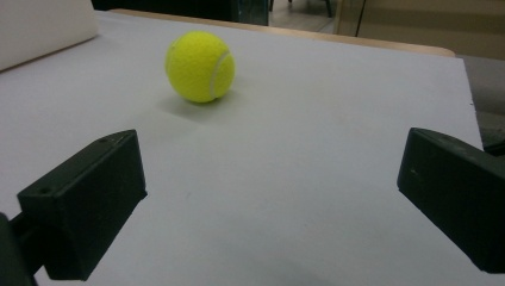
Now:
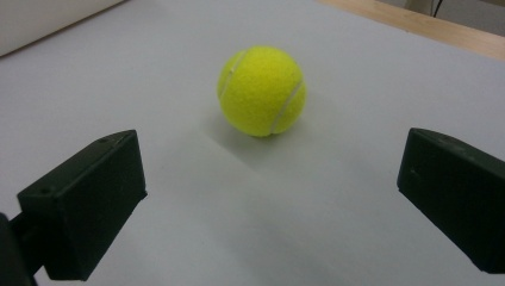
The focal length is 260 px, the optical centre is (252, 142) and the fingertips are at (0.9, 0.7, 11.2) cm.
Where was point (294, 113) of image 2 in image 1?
[226, 74]
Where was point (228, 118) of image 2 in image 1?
[174, 85]
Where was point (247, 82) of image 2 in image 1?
[186, 50]
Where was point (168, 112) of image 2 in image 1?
[126, 101]
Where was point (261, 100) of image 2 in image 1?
[198, 61]
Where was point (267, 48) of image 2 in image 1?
[199, 31]
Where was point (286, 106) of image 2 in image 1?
[218, 66]
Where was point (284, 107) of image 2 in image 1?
[216, 67]
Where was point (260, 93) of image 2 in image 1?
[196, 56]
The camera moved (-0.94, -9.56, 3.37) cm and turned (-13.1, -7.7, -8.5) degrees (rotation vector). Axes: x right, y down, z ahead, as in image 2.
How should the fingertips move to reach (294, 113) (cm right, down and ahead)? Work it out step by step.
Match in image 1: (226, 74)
Lens distortion: small
Without the rotation = (226, 74) rotated by (13.1, 7.7, 8.5) degrees = (276, 5)
Parallax in y = 5 - 113 = -108 px
Pixels from centre = 5 - 142 = -137 px
Depth = (focal length × move down - pixels from centre × move ahead) / parallax = (260 × (-9.56) - (-137) × 3.37) / (-108) = (-2485.6 - (-461.69)) / (-108) = -2023.91 / (-108) = 18.7 cm
Right of the camera = (x - centre x) × depth / focal length = (294 - 252) × 18.7 / 260 = 3.0 cm
Down from the camera = (y - centre y) × depth / focal length = (113 - 142) × 18.7 / 260 = -2.1 cm
From the fingertips = (right, down, depth) - fingertips = (3.0, -2.1, 18.7) - (0.9, 0.7, 11.2) = (2.1, -2.8, 7.5) cm
Between the fingers? no
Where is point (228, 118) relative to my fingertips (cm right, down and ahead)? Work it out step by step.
Match in image 1: (174, 85)
Lens distortion: small
Without the rotation = (174, 85) rotated by (13.1, 7.7, 8.5) degrees = (220, 12)
Parallax in y = 12 - 118 = -106 px
Pixels from centre = 12 - 142 = -130 px
Depth = (focal length × move down - pixels from centre × move ahead) / parallax = (260 × (-9.56) - (-130) × 3.37) / (-106) = (-2485.6 - (-438.1)) / (-106) = -2047.5 / (-106) = 19.3 cm
Right of the camera = (x - centre x) × depth / focal length = (228 - 252) × 19.3 / 260 = -1.8 cm
Down from the camera = (y - centre y) × depth / focal length = (118 - 142) × 19.3 / 260 = -1.8 cm
From the fingertips = (right, down, depth) - fingertips = (-1.8, -1.8, 19.3) - (0.9, 0.7, 11.2) = (-2.7, -2.5, 8.1) cm
Between the fingers? no
